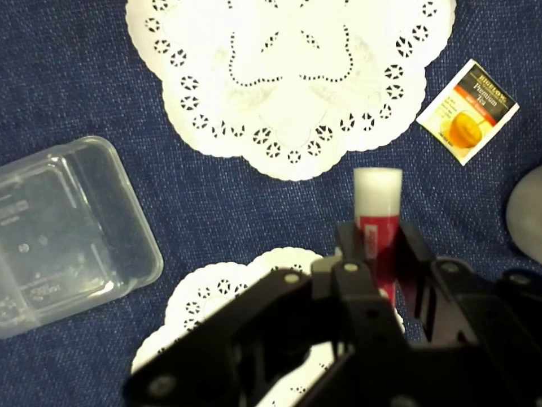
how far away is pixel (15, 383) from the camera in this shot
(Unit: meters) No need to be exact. roughly 0.39 m
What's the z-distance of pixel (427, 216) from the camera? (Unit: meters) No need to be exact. roughly 0.34 m
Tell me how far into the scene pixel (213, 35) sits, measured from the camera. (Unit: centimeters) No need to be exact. roughly 33 cm
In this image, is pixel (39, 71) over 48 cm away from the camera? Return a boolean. false
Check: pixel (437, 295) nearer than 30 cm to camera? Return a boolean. true
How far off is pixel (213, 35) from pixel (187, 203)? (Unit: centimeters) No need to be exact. roughly 14 cm
